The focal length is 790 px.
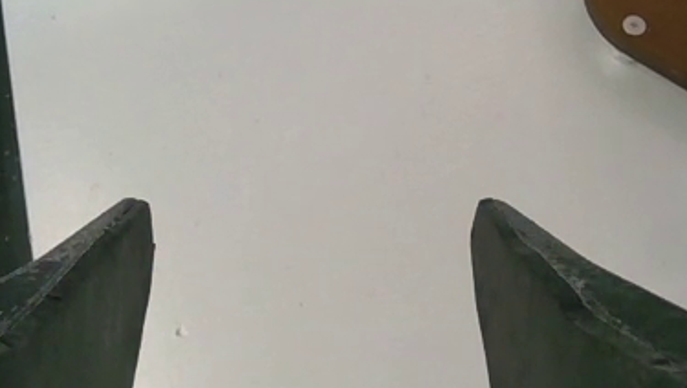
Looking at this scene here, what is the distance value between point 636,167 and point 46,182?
311mm

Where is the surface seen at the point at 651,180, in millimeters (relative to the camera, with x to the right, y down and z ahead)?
(151, -7, 392)

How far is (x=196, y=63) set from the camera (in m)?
0.447

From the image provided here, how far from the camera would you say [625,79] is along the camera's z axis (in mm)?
412

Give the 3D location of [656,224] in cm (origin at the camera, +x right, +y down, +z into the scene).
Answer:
(15.0, 1.4, 38.5)

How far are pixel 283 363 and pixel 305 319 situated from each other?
23mm

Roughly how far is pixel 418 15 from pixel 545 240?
13.24 inches

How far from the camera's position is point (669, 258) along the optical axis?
14.92 inches

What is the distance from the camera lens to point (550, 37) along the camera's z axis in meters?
0.425

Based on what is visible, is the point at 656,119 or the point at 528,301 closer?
the point at 528,301

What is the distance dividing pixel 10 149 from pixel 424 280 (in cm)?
25.0

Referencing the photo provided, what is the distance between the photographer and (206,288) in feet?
1.316

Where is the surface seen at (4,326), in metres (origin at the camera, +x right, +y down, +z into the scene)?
(-0.037, 0.014, 0.086)

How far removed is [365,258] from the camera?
1.302 ft

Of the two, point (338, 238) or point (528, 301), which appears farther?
point (338, 238)

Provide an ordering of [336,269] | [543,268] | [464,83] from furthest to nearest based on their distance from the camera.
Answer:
1. [464,83]
2. [336,269]
3. [543,268]

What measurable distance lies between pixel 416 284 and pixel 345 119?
0.317 ft

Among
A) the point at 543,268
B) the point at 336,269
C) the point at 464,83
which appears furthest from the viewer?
the point at 464,83

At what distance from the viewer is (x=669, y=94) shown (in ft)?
1.333

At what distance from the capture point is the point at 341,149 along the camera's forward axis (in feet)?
1.370

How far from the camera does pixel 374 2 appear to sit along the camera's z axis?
0.446 metres

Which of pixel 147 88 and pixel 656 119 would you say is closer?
pixel 656 119

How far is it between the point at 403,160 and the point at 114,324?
0.301 m
